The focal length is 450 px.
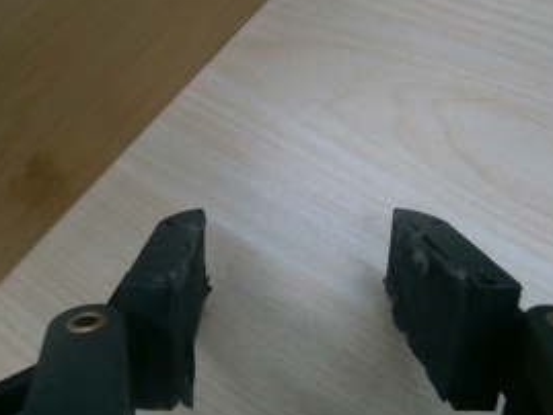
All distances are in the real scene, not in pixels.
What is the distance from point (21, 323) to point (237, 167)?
0.232 ft

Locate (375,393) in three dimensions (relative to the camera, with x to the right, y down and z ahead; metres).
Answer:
(0.023, 0.043, 0.103)

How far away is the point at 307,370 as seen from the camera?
10.5cm

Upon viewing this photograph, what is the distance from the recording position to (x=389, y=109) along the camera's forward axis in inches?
5.53

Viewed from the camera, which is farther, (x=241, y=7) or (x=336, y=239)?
(x=241, y=7)

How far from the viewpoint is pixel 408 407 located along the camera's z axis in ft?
0.331

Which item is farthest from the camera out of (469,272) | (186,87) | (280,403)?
(186,87)

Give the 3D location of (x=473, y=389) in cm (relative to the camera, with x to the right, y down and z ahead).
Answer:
(3.1, 2.9, 7.1)

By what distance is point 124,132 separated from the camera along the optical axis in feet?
0.425

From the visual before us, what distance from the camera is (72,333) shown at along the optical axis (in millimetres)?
60

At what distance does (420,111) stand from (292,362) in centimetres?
8.5

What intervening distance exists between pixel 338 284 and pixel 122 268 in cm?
5.7

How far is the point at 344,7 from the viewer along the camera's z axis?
0.533ft

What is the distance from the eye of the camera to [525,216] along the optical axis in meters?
0.123

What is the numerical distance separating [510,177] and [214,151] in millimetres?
85

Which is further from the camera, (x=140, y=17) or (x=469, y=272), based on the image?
(x=140, y=17)

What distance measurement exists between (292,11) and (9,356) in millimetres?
140

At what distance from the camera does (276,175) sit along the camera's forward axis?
0.130m

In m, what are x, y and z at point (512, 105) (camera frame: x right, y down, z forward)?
(0.073, -0.031, 0.141)

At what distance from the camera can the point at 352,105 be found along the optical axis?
0.464ft

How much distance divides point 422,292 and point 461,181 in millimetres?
59

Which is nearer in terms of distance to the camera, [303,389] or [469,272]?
[469,272]

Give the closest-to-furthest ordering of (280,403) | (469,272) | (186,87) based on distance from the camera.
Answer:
(469,272)
(280,403)
(186,87)
